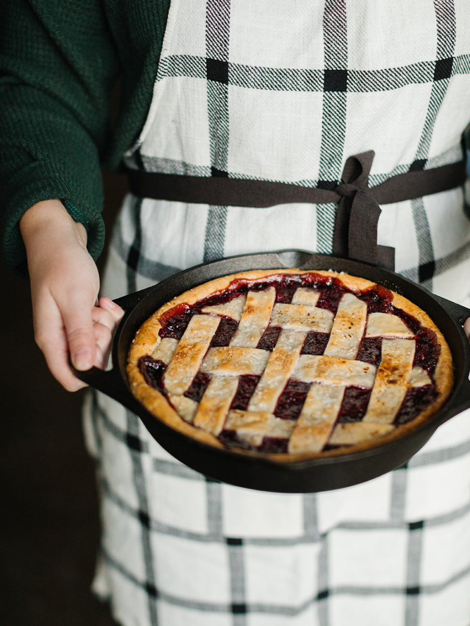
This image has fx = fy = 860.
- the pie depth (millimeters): 699
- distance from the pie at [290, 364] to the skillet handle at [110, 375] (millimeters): 153
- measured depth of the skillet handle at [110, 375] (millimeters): 630
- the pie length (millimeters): 263
